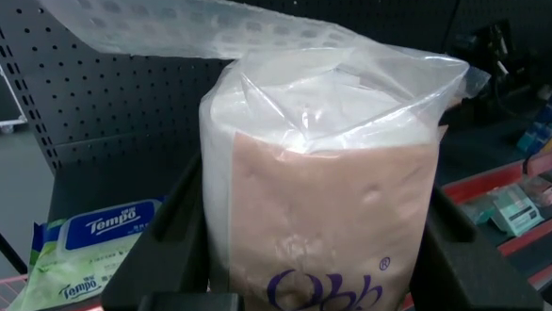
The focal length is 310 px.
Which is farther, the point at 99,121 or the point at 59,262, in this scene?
the point at 99,121

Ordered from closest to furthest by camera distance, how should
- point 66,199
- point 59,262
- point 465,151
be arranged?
point 59,262 < point 66,199 < point 465,151

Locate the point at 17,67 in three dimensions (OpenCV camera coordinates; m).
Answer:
(-0.400, -0.136, 0.472)

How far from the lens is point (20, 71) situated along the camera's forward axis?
0.471 meters

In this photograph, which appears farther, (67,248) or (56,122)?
(56,122)

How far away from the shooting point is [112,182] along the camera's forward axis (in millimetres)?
534

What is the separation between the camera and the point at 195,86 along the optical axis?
0.586 meters

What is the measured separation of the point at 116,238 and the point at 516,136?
3.077 ft

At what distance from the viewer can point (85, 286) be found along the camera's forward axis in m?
0.346

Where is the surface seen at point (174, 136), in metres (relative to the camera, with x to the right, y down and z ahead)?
(-0.204, -0.039, 0.616)

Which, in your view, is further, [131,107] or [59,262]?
[131,107]

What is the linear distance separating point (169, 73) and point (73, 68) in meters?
0.147

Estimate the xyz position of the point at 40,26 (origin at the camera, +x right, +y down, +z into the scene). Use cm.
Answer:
(-35.1, -19.2, 45.5)

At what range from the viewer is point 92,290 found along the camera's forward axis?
0.343 meters

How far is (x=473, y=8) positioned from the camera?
0.757 metres

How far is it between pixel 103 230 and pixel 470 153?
756 mm

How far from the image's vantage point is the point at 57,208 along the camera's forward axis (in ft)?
1.550

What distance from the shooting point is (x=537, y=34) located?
90.5 cm

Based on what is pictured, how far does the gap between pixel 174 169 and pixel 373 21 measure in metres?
0.524

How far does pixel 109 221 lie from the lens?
40.9 cm

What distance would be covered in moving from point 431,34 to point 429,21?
0.125 ft

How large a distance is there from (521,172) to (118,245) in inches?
33.32

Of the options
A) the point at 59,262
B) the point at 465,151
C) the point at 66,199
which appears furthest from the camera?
the point at 465,151
